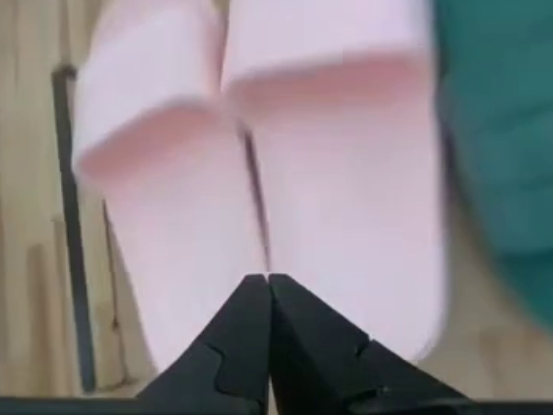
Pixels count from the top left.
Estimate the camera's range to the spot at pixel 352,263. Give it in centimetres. 23.2 centimeters
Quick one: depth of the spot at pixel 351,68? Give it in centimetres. 22.2 centimeters
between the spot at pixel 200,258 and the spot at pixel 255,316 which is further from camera the spot at pixel 200,258
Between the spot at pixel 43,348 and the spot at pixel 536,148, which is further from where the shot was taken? the spot at pixel 43,348
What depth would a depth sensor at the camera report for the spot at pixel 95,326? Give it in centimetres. 48.1 centimeters
